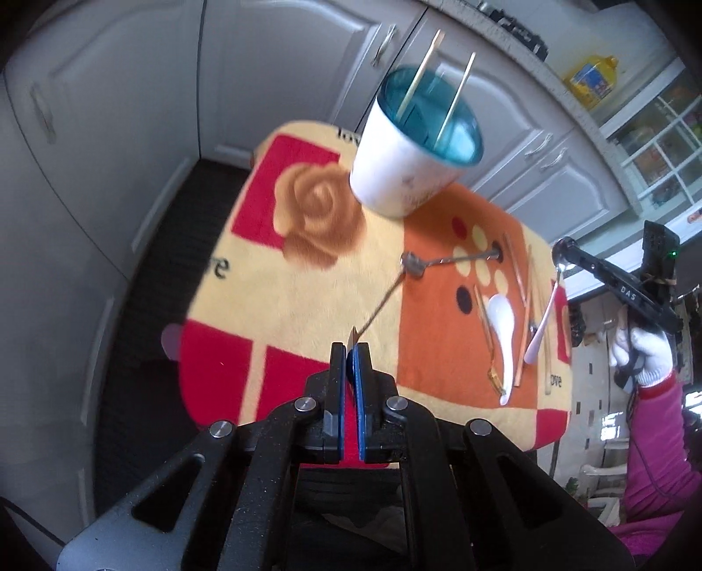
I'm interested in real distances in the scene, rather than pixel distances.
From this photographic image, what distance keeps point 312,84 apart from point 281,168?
393mm

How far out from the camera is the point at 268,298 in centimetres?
22.7

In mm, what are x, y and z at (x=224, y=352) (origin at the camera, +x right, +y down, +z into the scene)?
(-99, 52, 198)

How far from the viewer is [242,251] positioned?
0.232 meters

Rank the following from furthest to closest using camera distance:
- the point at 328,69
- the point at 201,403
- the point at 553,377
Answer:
1. the point at 328,69
2. the point at 553,377
3. the point at 201,403

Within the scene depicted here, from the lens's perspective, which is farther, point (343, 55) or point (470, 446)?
point (343, 55)

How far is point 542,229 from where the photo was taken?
768mm

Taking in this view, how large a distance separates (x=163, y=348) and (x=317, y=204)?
0.570m

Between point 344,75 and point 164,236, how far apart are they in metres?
0.640

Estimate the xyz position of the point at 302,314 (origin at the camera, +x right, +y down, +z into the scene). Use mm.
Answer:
(-38, 24, 232)

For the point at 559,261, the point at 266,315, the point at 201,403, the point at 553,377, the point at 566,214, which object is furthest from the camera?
the point at 566,214

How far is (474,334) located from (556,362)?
0.736ft

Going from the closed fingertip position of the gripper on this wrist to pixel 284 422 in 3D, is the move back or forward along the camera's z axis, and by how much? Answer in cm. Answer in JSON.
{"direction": "back", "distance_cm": 6.2}

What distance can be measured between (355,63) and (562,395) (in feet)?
2.491

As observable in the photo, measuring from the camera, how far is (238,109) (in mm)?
566

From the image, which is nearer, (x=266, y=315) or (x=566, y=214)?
(x=266, y=315)

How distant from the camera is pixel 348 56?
41.4cm

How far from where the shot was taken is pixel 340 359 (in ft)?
0.348

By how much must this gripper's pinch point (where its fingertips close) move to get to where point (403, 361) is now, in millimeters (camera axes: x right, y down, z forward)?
(55, 36, 120)

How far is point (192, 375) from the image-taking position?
0.182 metres

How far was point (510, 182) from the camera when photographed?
63.9 centimetres

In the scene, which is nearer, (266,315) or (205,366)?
(205,366)

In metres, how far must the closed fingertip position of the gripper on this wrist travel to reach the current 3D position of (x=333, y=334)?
0.106

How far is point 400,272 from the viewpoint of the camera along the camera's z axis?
0.934 ft

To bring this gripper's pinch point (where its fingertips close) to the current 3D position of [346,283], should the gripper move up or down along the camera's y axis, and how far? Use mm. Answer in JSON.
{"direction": "up", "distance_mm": 38}

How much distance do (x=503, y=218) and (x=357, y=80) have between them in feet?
1.394

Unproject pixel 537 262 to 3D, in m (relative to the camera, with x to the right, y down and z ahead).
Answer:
(0.351, -0.045, 0.409)
